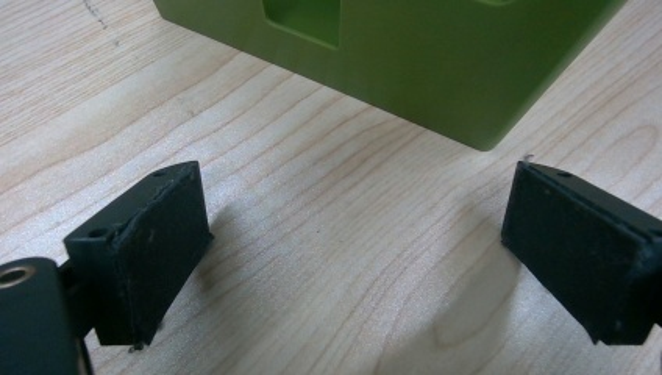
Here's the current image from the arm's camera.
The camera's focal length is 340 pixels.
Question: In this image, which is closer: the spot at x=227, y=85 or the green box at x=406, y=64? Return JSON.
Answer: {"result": "green box at x=406, y=64"}

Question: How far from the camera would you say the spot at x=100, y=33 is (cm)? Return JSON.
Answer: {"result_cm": 13.1}

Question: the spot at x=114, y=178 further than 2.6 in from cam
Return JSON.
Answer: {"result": true}

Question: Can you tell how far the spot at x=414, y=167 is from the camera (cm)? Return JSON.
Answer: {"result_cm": 11.0}

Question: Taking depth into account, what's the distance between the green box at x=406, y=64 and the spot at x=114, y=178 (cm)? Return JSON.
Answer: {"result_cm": 9.6}

